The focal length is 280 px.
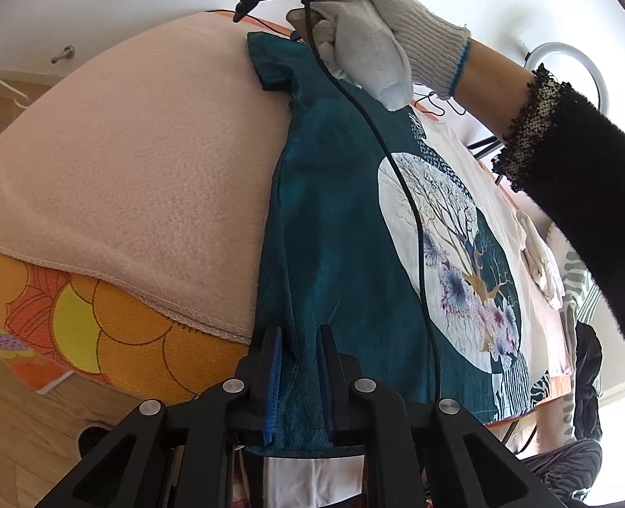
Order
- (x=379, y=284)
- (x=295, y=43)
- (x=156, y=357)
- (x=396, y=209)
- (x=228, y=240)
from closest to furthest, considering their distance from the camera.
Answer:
1. (x=156, y=357)
2. (x=228, y=240)
3. (x=379, y=284)
4. (x=396, y=209)
5. (x=295, y=43)

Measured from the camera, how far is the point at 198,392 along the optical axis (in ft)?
0.33

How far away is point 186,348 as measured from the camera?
109mm

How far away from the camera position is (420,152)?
34.9 centimetres

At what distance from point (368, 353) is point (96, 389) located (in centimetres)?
14.1

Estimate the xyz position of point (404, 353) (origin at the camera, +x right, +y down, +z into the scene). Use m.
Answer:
(0.060, 0.063, 0.161)

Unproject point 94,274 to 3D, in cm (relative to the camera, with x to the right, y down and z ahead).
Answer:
(-10.1, 0.9, 9.8)

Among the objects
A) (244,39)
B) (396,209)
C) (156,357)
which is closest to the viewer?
(156,357)

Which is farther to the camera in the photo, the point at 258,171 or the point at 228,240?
the point at 258,171

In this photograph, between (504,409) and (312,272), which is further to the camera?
(504,409)

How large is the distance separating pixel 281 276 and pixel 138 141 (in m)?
0.13

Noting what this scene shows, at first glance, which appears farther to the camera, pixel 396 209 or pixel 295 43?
pixel 295 43

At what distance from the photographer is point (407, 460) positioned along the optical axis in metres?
0.04

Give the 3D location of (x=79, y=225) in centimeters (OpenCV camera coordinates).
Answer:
(-12.1, -1.6, 10.4)

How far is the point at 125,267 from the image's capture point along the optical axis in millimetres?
106

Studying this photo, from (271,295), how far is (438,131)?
52.3cm

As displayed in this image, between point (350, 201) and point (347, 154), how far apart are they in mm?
59

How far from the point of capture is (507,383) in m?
0.22

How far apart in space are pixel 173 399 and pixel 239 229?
96 millimetres

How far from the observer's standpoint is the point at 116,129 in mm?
143

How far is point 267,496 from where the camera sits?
32.6 centimetres

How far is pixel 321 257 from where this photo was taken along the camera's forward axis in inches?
6.32

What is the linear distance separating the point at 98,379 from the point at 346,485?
53.8 cm
